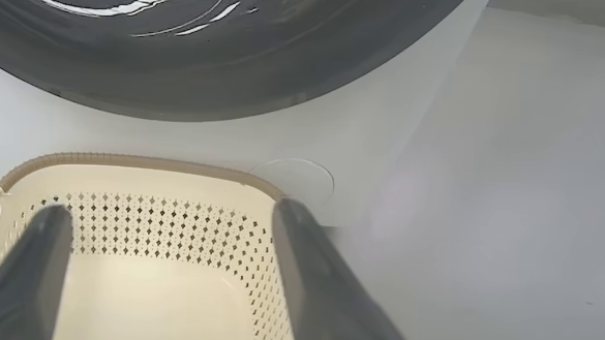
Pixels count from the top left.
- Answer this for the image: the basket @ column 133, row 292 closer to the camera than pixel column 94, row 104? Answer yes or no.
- No.
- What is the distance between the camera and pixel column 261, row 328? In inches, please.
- 20.4 inches.
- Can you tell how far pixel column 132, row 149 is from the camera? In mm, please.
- 506 millimeters.
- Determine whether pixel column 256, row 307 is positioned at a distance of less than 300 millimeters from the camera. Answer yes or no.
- No.
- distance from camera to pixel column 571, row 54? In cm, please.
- 118.7 centimeters.
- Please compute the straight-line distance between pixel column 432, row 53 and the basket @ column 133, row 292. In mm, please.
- 378 millimeters.
